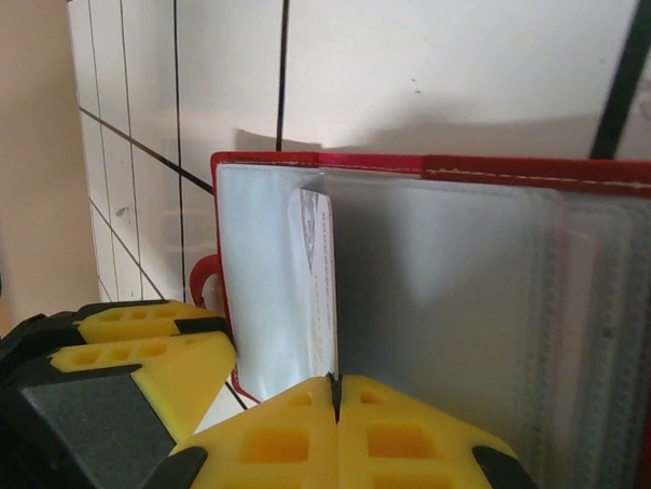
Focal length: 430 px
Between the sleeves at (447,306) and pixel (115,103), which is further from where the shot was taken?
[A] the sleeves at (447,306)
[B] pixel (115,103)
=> B
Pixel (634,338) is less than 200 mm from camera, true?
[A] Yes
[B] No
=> A
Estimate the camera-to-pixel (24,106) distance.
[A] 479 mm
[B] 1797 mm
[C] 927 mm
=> A
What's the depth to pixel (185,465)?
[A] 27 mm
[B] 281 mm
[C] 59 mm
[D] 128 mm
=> C
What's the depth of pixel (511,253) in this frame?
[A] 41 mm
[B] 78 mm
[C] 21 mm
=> B
